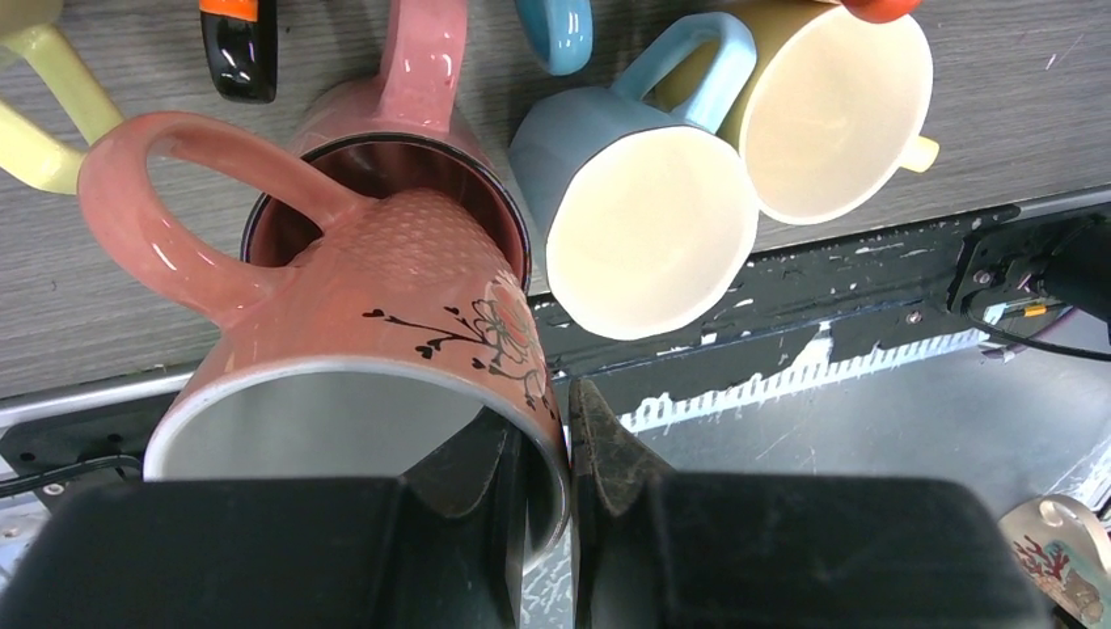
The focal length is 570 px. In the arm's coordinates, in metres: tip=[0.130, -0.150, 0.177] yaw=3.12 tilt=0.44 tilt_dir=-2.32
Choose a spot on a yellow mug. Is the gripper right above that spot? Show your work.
Yellow mug: at (827, 117)
Where the gripper would land: (450, 188)
Offset right in the picture ≈ 0.135 m
Offset up in the picture ≈ 0.047 m
Picture right, in the arm's axes = (cos(yaw), sin(yaw)) = (cos(3.12), sin(3.12)) = (-1.000, 0.022)
Picture up, in the arm's axes = (-sin(yaw), cos(yaw)) = (-0.022, -1.000)
Move = offset right × picture right + offset up × picture up = 0.135 × (-1.000, 0.022) + 0.047 × (-0.022, -1.000) = (-0.136, -0.044) m
Goal = tip + move = (0.130, -0.150) + (-0.136, -0.044) = (-0.006, -0.194) m
Length of the move = √((-0.136)² + (-0.044)²) = 0.143 m
Lined up (within 0.02 m)? 0.143 ≥ 0.02, so no
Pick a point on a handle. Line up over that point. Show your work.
Handle: at (708, 26)
Where the gripper would land: (450, 188)
Offset right in the picture ≈ 0.083 m
Offset up in the picture ≈ 0.078 m
Picture right, in the arm's axes = (cos(yaw), sin(yaw)) = (cos(3.12), sin(3.12)) = (-1.000, 0.022)
Picture up, in the arm's axes = (-sin(yaw), cos(yaw)) = (-0.022, -1.000)
Move = offset right × picture right + offset up × picture up = 0.083 × (-1.000, 0.022) + 0.078 × (-0.022, -1.000) = (-0.085, -0.076) m
Goal = tip + move = (0.130, -0.150) + (-0.085, -0.076) = (0.045, -0.226) m
Length of the move = √((-0.085)² + (-0.076)²) = 0.114 m
Lined up before moving (within 0.02 m)? 0.114 ≥ 0.02, so no
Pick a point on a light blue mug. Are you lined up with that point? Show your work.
Light blue mug: at (638, 190)
Where the gripper would land: (450, 188)
Offset right in the picture ≈ 0.051 m
Offset up in the picture ≈ 0.029 m
Picture right, in the arm's axes = (cos(yaw), sin(yaw)) = (cos(3.12), sin(3.12)) = (-1.000, 0.022)
Picture up, in the arm's axes = (-sin(yaw), cos(yaw)) = (-0.022, -1.000)
Move = offset right × picture right + offset up × picture up = 0.051 × (-1.000, 0.022) + 0.029 × (-0.022, -1.000) = (-0.052, -0.028) m
Goal = tip + move = (0.130, -0.150) + (-0.052, -0.028) = (0.078, -0.178) m
Length of the move = √((-0.052)² + (-0.028)²) = 0.059 m
Lined up (within 0.02 m)? 0.059 ≥ 0.02, so no
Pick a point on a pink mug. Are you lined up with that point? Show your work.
Pink mug: at (380, 343)
Where the gripper would land: (450, 188)
Offset right in the picture ≈ -0.038 m
Offset up in the picture ≈ 0.037 m, after correcting for the viewing angle (in raw pixels, the point is below the landing spot)
Picture right, in the arm's axes = (cos(yaw), sin(yaw)) = (cos(3.12), sin(3.12)) = (-1.000, 0.022)
Picture up, in the arm's axes = (-sin(yaw), cos(yaw)) = (-0.022, -1.000)
Move = offset right × picture right + offset up × picture up = -0.038 × (-1.000, 0.022) + 0.037 × (-0.022, -1.000) = (0.037, -0.038) m
Goal = tip + move = (0.130, -0.150) + (0.037, -0.038) = (0.167, -0.188) m
Length of the move = √(0.037² + (-0.038)²) = 0.053 m
Lined up (within 0.02 m)? 0.053 ≥ 0.02, so no
